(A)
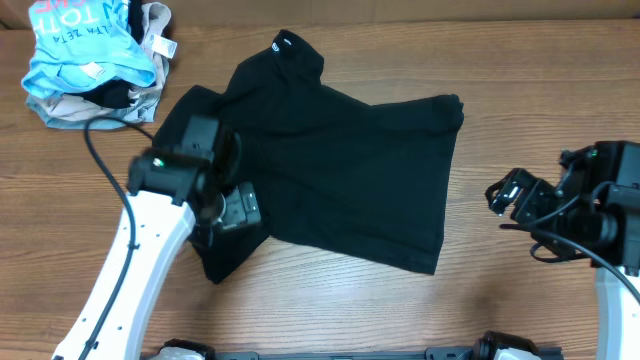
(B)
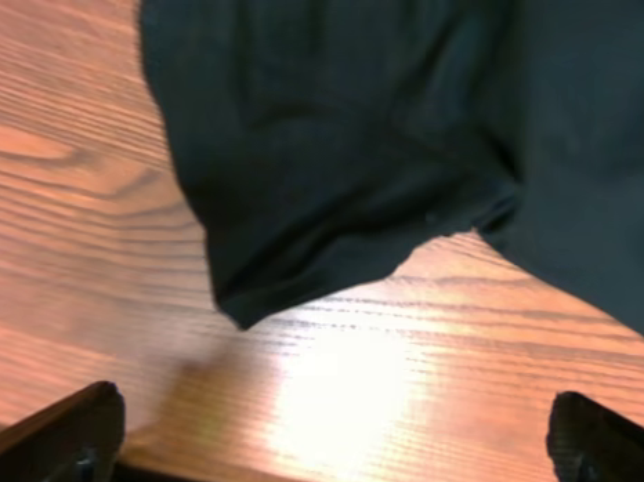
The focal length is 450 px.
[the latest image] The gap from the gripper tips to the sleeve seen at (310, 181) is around 15.1 centimetres.
